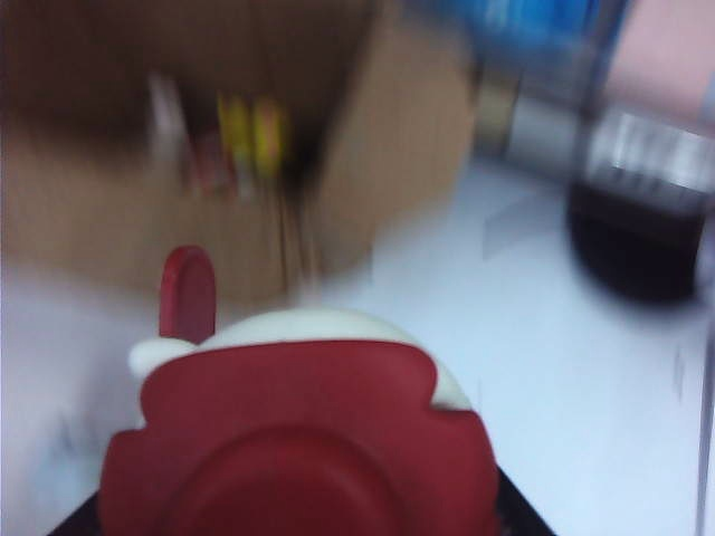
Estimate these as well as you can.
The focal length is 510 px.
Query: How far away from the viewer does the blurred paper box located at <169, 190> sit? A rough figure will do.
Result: About 23 cm
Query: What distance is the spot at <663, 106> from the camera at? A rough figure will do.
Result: About 25 cm
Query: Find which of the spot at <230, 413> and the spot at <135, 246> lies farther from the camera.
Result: The spot at <135, 246>
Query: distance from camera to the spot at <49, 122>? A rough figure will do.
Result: About 30 cm
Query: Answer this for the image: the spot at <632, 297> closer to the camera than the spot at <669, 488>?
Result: No
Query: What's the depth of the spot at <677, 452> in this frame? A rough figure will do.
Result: About 32 cm
